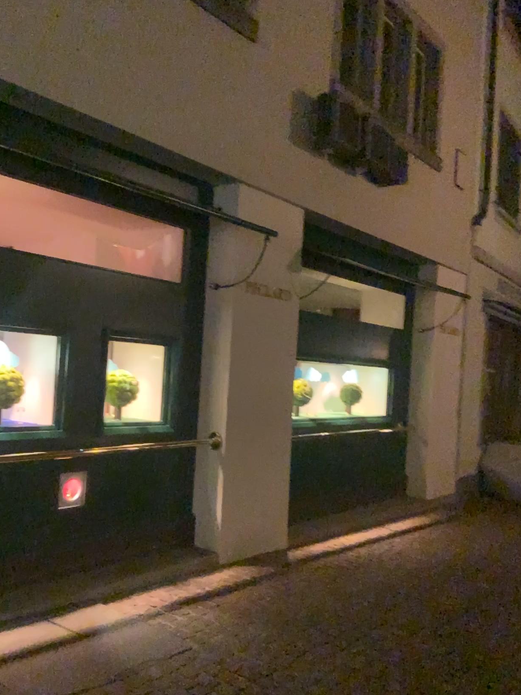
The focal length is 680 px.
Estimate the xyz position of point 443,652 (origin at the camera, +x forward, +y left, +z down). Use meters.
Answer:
(4.13, -1.11, 1.85)

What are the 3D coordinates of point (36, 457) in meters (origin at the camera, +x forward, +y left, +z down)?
(4.39, 1.45, 0.71)

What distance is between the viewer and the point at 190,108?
4.95 metres

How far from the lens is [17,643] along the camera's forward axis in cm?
357

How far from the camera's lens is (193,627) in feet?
13.5

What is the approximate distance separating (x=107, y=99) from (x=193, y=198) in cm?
84

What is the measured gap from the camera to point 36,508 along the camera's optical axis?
14.6 feet

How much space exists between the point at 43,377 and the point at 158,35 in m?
2.50

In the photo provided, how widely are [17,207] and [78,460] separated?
5.72 feet

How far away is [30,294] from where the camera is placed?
4346mm

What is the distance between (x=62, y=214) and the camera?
4.77 meters

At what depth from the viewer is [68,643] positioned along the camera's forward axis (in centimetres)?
368

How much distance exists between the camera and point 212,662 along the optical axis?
12.0 feet

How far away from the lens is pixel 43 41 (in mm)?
3980

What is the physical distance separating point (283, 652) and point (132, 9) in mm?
4177

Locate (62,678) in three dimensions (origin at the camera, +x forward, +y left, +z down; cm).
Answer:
(328, 96, 161)
